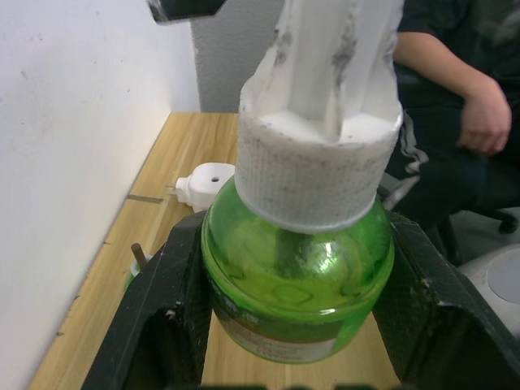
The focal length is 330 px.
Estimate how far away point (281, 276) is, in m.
0.06
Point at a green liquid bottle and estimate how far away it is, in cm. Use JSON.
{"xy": [296, 294], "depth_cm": 5.8}
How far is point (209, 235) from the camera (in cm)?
6.7
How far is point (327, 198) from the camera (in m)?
0.05
